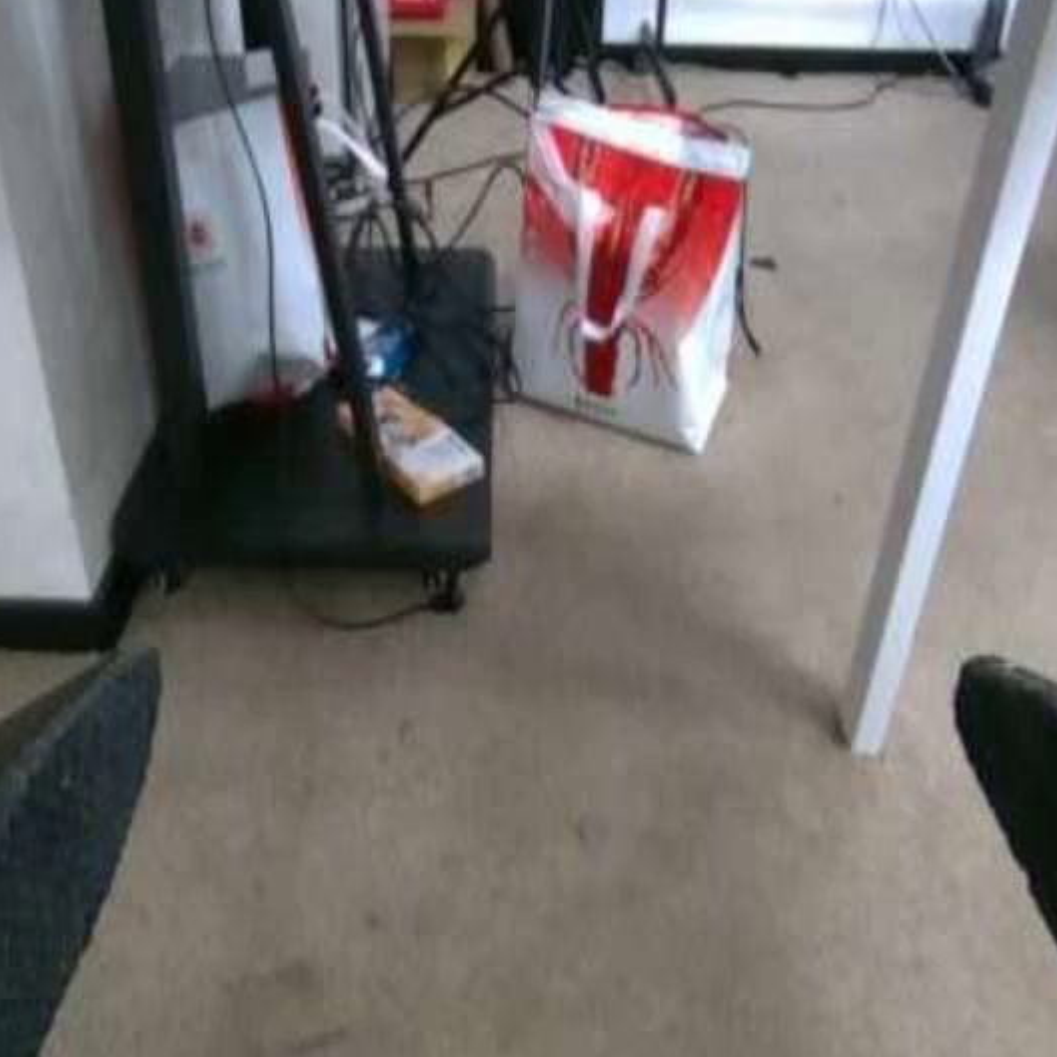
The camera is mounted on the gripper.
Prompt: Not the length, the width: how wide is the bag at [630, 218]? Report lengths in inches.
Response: The physical width of the bag at [630, 218] comes out to 10.9 in.

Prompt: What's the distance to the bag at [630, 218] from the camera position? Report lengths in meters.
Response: The bag at [630, 218] appears at a camera distance of 1.199 m.

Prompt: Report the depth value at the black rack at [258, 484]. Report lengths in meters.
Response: Measured from the camera, the black rack at [258, 484] is 1.092 m away.

